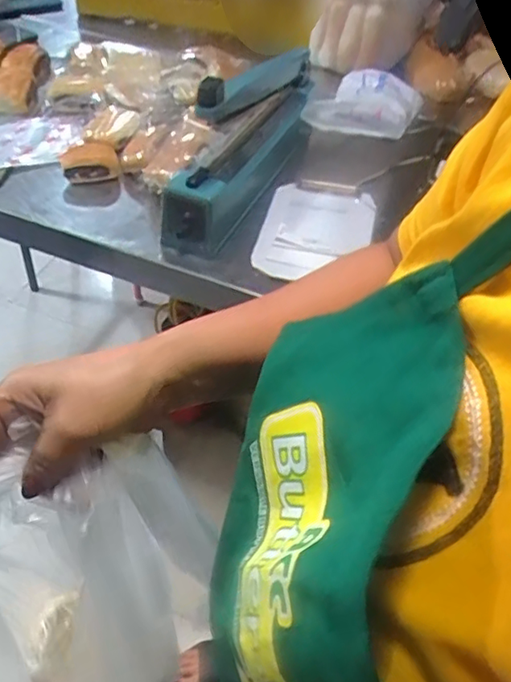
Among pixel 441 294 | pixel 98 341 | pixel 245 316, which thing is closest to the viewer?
pixel 441 294

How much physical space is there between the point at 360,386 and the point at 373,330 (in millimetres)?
29

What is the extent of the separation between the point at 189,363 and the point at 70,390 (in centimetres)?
7.0

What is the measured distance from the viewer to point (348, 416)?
254 mm

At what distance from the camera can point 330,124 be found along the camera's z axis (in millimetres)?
941

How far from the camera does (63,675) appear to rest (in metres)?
0.483

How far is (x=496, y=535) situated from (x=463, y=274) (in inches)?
3.98

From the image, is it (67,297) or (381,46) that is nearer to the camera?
(381,46)

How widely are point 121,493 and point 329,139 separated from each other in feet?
2.789

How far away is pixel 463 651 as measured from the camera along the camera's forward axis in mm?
179

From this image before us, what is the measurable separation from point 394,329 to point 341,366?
0.103 feet

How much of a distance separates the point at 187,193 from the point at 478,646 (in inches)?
24.09

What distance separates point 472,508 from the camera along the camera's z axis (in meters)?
0.205

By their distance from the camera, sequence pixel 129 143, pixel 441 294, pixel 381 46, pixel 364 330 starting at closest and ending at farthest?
pixel 441 294 < pixel 364 330 < pixel 129 143 < pixel 381 46

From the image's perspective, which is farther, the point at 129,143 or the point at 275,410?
the point at 129,143

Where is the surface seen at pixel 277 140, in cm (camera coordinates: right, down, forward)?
(3.2, -29.5, 84.9)

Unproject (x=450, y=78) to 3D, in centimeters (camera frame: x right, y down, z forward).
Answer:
(35.5, -47.9, 105.4)

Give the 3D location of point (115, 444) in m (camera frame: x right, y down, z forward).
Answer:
(-0.081, 0.060, 0.330)

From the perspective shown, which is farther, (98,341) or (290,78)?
(98,341)

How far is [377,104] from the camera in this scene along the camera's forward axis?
0.977m

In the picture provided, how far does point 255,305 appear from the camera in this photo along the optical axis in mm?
381

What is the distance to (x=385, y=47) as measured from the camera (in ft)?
3.573

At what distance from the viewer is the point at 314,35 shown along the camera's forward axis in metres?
1.099
